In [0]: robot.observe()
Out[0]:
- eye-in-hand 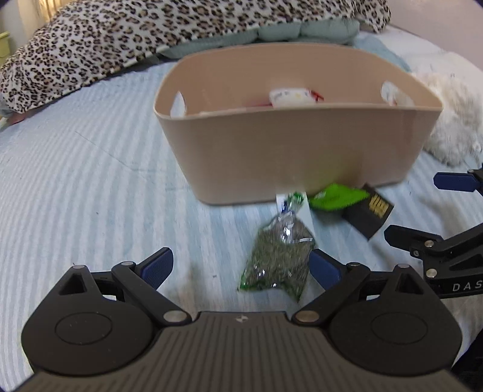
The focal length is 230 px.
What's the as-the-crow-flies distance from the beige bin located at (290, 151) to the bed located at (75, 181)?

29.6 centimeters

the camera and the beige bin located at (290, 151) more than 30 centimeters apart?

Nope

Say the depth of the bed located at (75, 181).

I'd estimate 26.4 centimeters.

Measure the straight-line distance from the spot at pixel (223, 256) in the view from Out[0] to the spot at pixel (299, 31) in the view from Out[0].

Close to 73.7 centimeters.

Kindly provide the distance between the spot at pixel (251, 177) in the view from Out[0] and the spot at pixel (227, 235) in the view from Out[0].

Approximately 6.0 centimeters.

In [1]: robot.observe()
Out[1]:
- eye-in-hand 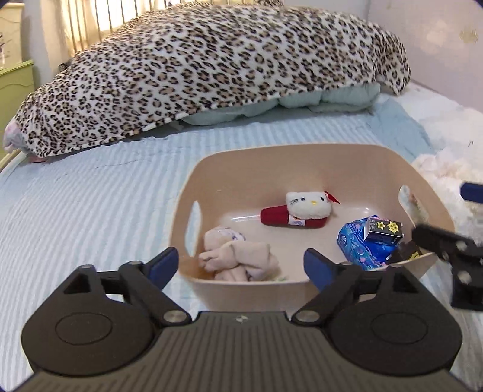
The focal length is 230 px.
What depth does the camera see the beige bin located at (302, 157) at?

31.1 centimeters.

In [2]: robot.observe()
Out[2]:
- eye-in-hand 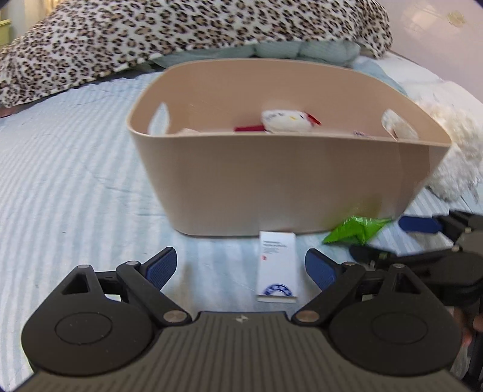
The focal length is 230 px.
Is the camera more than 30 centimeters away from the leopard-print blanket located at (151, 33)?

Yep

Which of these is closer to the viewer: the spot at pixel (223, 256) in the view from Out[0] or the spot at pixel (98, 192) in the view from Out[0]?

I'd say the spot at pixel (223, 256) in the view from Out[0].

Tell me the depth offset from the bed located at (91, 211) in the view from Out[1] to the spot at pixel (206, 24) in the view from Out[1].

Around 10.6 centimeters deeper.

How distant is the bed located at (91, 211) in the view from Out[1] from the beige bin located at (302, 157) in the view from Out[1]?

Just about 40.1 centimeters.

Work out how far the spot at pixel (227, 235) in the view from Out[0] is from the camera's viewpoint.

Maybe 21.2 centimeters.

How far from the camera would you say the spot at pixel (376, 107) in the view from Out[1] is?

The camera is 64.3 centimeters from the spot at pixel (376, 107) in the view from Out[1].

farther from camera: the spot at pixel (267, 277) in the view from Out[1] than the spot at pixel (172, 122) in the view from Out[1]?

Nope

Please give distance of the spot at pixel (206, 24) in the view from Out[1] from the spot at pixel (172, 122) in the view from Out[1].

Best guess: 31.3 centimeters.

